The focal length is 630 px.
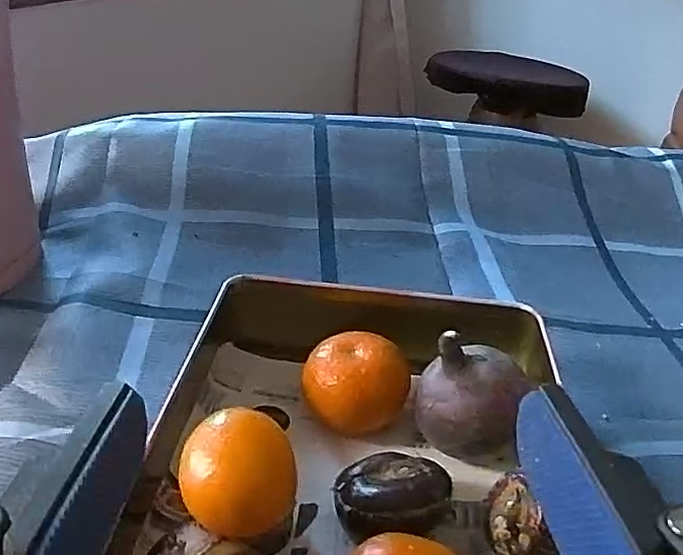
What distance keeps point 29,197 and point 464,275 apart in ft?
0.937

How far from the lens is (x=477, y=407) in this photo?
0.239 m

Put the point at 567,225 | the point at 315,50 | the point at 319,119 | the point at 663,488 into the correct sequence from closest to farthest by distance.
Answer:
1. the point at 663,488
2. the point at 567,225
3. the point at 319,119
4. the point at 315,50

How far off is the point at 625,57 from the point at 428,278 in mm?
2389

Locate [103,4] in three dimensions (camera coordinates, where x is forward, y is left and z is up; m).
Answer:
(1.228, 0.535, 0.604)

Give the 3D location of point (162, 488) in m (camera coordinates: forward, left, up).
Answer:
(0.215, 0.065, -0.079)

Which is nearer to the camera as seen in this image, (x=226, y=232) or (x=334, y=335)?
(x=334, y=335)

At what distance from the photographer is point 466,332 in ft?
0.978

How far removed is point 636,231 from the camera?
0.460 meters

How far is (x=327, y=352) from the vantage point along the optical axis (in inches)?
10.50

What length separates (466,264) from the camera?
40.3 centimetres

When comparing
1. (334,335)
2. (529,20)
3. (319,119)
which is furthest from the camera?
(529,20)

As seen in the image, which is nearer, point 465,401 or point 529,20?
point 465,401

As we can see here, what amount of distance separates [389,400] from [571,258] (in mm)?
226

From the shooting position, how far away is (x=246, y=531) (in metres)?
0.172

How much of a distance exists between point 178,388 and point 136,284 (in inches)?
5.86

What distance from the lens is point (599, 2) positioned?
223.9 centimetres

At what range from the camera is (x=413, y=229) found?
43.1cm

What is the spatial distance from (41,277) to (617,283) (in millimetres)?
382

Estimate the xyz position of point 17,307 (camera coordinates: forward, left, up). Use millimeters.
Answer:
(325, 185, -20)

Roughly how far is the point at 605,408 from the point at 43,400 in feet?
0.886

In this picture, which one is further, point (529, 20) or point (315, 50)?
point (529, 20)

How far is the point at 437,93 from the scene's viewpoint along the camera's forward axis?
2.548m
